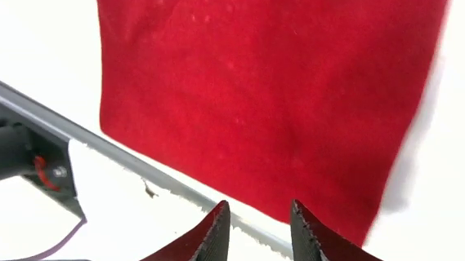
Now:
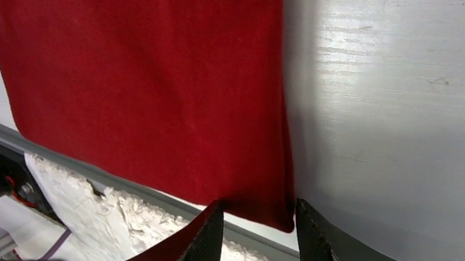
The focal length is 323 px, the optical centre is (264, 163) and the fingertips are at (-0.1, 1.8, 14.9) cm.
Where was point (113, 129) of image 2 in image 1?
[221, 149]
